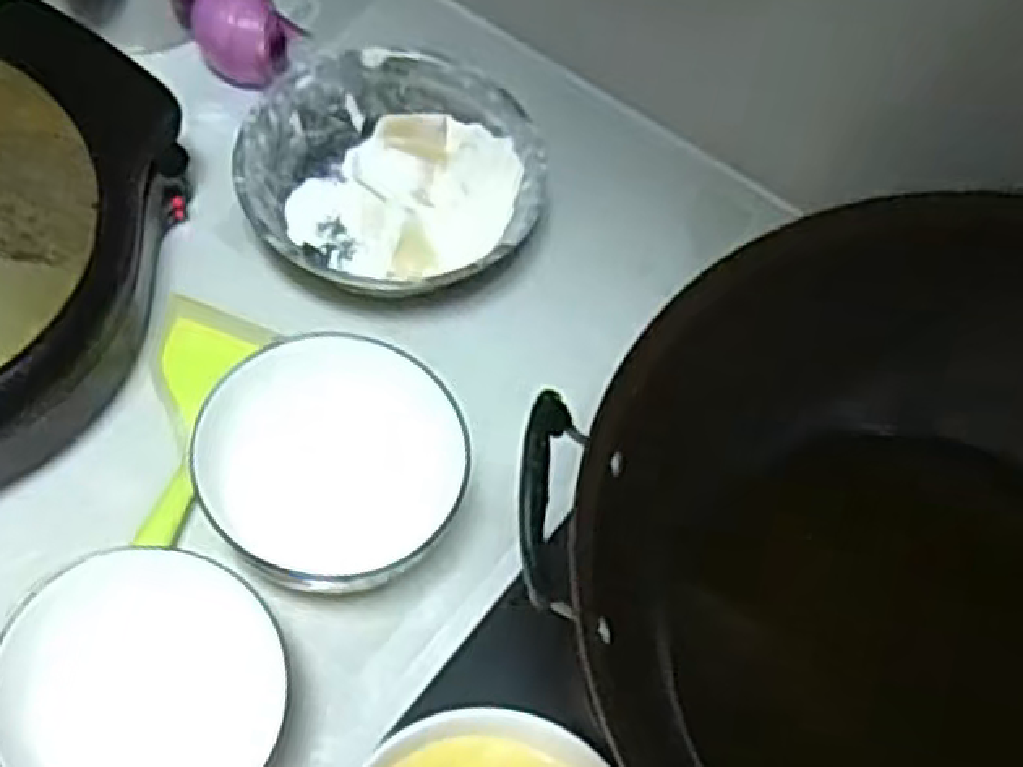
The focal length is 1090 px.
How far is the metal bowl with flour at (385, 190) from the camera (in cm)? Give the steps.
Endpoints: (233, 173), (545, 173)
Real span ≈ 19.5 cm
Apparent span = 545 − 233 = 312 px
Distance = focal length × real span ÷ apparent span = 1090 × 19.5 ÷ 312 = 68.1 cm
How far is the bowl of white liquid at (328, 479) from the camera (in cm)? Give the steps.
Endpoints: (188, 462), (471, 462)
Real span ≈ 15.4 cm
Apparent span = 471 − 188 = 283 px
Distance = focal length × real span ÷ apparent span = 1090 × 15.4 ÷ 283 = 59.3 cm
